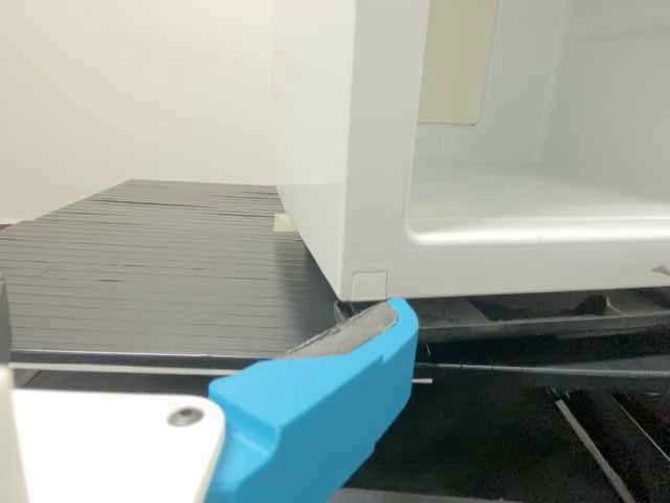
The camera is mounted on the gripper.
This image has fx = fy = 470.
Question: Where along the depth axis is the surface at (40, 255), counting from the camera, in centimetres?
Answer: 42.0 centimetres.

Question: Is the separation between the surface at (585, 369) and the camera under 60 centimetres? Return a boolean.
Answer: True

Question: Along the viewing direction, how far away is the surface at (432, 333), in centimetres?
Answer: 24.5 centimetres.

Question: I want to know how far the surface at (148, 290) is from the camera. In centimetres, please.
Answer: 35.6 centimetres.

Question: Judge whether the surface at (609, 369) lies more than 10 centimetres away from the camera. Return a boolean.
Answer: True

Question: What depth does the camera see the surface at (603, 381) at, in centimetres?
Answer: 26.6 centimetres.

